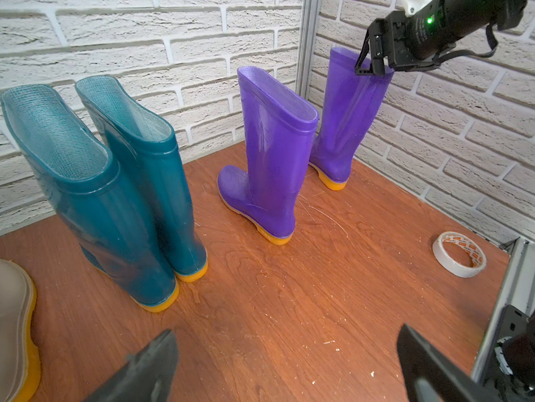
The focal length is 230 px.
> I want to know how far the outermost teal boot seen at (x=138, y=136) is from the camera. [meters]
0.217
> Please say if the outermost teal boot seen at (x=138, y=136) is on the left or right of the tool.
left
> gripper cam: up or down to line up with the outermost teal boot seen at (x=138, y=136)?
up
